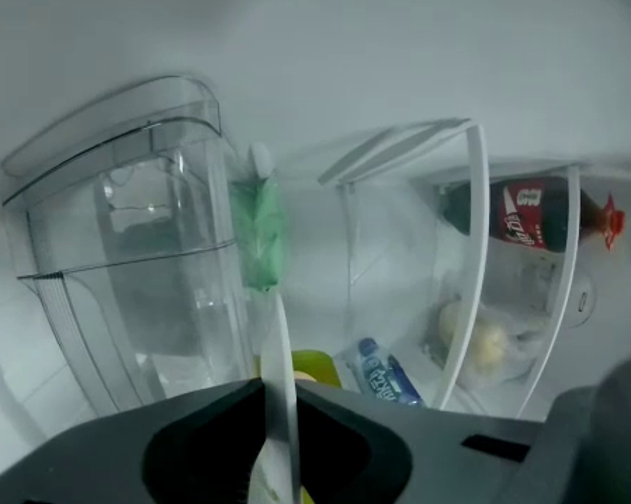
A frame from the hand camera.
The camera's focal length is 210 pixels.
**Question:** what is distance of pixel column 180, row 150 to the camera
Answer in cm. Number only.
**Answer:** 6.7

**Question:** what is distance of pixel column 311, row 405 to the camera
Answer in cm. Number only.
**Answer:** 7.4

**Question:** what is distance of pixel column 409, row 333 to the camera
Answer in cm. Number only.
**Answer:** 47.5

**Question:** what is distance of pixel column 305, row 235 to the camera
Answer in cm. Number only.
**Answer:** 39.6

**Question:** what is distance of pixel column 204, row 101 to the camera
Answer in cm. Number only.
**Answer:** 7.1

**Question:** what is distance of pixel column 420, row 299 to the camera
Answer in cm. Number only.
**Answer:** 46.7

